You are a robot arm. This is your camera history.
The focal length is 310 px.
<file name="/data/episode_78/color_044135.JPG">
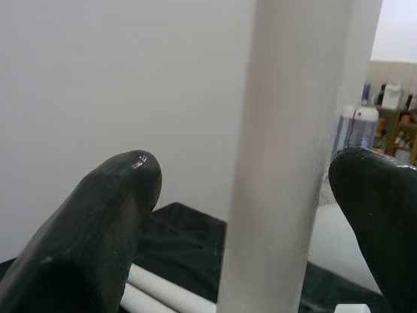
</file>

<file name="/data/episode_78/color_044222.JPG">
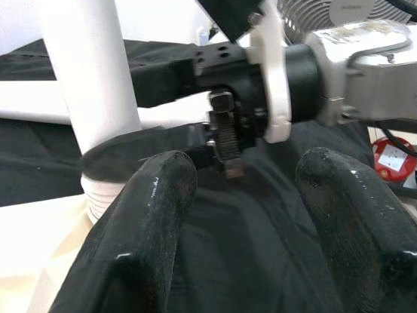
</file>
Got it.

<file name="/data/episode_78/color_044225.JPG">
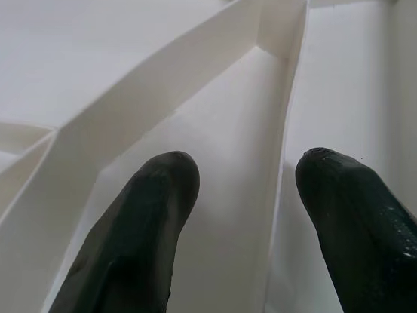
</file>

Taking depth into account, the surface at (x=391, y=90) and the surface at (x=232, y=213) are 9.9 cm apart.
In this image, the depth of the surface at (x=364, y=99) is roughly 14.4 cm.
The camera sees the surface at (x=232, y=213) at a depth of 12.0 cm.
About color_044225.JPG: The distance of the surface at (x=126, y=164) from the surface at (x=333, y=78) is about 11.0 cm.
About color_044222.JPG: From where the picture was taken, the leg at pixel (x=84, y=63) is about 15.5 cm away.
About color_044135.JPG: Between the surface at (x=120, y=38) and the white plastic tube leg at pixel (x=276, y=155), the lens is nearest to the white plastic tube leg at pixel (x=276, y=155).
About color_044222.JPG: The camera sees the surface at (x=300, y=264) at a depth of 19.9 cm.
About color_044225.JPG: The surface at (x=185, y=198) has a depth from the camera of 8.5 cm.
